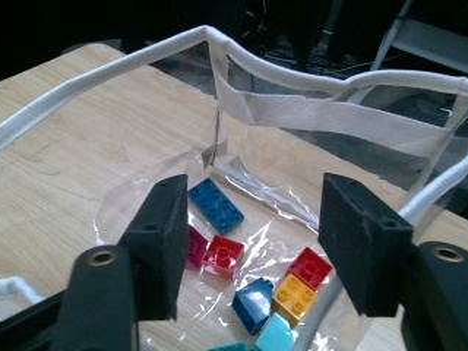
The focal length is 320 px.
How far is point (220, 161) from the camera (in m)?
0.393
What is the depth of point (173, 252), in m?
0.079
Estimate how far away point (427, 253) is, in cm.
6.4
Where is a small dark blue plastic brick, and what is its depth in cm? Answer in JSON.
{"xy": [215, 206], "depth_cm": 34.1}
